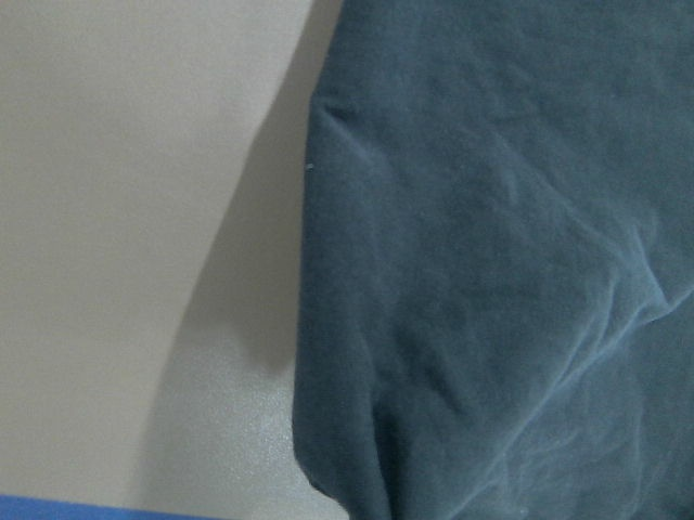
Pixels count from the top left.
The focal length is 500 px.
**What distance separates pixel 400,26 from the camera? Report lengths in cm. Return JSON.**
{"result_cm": 16.8}

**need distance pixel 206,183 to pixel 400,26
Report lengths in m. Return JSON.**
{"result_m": 0.083}

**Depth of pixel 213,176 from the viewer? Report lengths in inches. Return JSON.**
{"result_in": 6.2}

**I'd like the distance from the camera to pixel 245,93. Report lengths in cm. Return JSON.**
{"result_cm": 15.5}

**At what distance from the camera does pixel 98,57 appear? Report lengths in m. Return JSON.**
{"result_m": 0.137}

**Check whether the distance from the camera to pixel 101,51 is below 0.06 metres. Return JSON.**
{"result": false}

